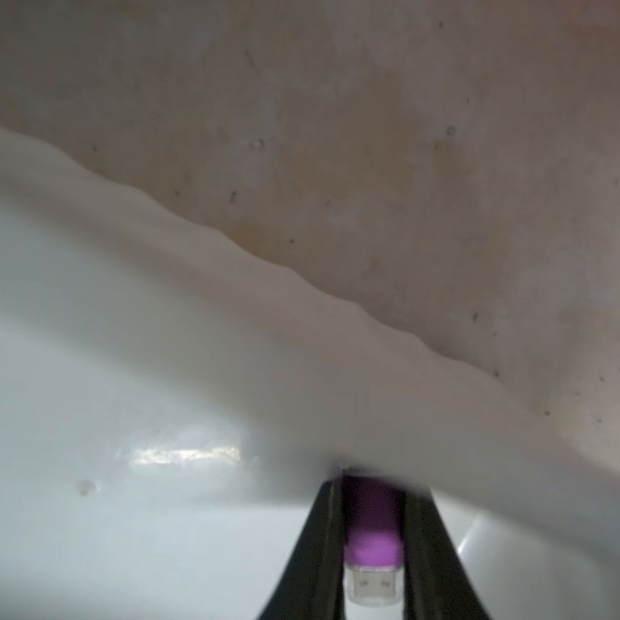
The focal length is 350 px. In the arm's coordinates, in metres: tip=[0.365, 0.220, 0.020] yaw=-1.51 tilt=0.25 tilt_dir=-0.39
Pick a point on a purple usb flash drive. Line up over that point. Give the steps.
Purple usb flash drive: at (371, 528)
Going straight down, the gripper lands at: (362, 503)
Error right in the picture ~ 0.000 m
Error up in the picture ~ 0.004 m
Picture right, in the arm's axes = (cos(yaw), sin(yaw)) = (cos(-1.51), sin(-1.51)) = (0.061, -0.998)
Picture up, in the arm's axes = (-sin(yaw), cos(yaw)) = (0.998, 0.061)
Move = error right * picture right + error up * picture up = 0.000 * (0.061, -0.998) + 0.004 * (0.998, 0.061) = (0.004, 0.000) m
Target = tip + move = (0.365, 0.220) + (0.004, 0.000) = (0.369, 0.220) m
Distance to move = sqrt(0.004**2 + 0.000**2) = 0.004 m
Already lined up (within 0.02 m)? 0.004 < 0.02, so yes
